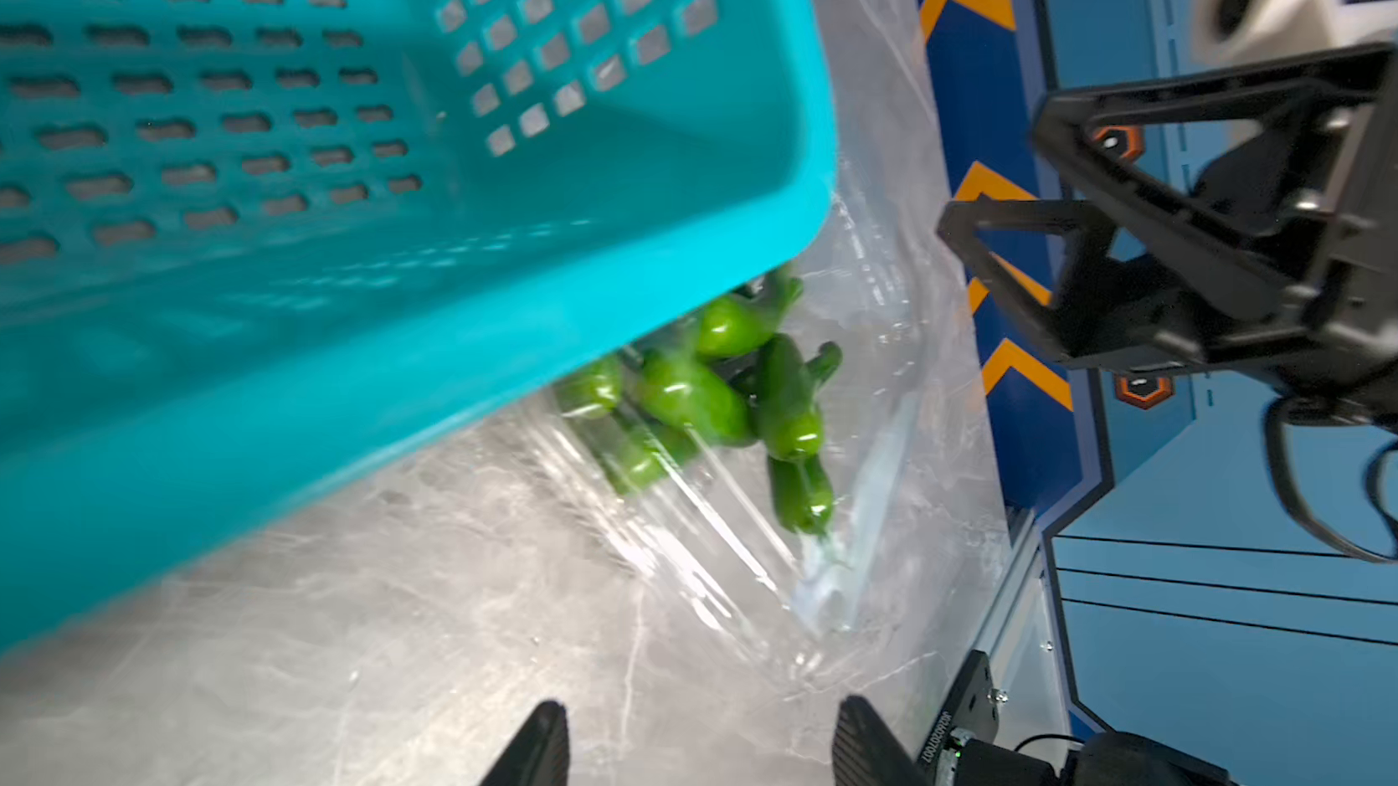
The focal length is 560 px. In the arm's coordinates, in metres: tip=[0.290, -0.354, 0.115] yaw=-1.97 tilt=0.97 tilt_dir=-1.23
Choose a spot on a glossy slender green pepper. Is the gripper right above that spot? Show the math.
Glossy slender green pepper: at (682, 392)
Where the gripper would land: (455, 629)
Offset right in the picture ≈ 0.047 m
Offset up in the picture ≈ 0.064 m
Picture right, in the arm's axes = (cos(yaw), sin(yaw)) = (cos(-1.97), sin(-1.97)) = (-0.389, -0.921)
Picture up, in the arm's axes = (-sin(yaw), cos(yaw)) = (0.921, -0.389)
Move = offset right × picture right + offset up × picture up = 0.047 × (-0.389, -0.921) + 0.064 × (0.921, -0.389) = (0.041, -0.068) m
New position = tip + move = (0.290, -0.354) + (0.041, -0.068) = (0.331, -0.422) m
Length of the move = √(0.041² + (-0.068)²) = 0.079 m
Lined up (within 0.02 m)? 0.079 ≥ 0.02, so no
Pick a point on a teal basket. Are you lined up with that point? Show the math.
Teal basket: at (330, 169)
Where the gripper would land: (455, 629)
Offset right in the picture ≈ -0.038 m
Offset up in the picture ≈ 0.115 m
Picture right, in the arm's axes = (cos(yaw), sin(yaw)) = (cos(-1.97), sin(-1.97)) = (-0.389, -0.921)
Picture up, in the arm's axes = (-sin(yaw), cos(yaw)) = (0.921, -0.389)
Move = offset right × picture right + offset up × picture up = -0.038 × (-0.389, -0.921) + 0.115 × (0.921, -0.389) = (0.121, -0.010) m
New position = tip + move = (0.290, -0.354) + (0.121, -0.010) = (0.411, -0.364) m
Length of the move = √(0.121² + (-0.010)²) = 0.121 m
Lined up (within 0.02 m)? 0.121 ≥ 0.02, so no
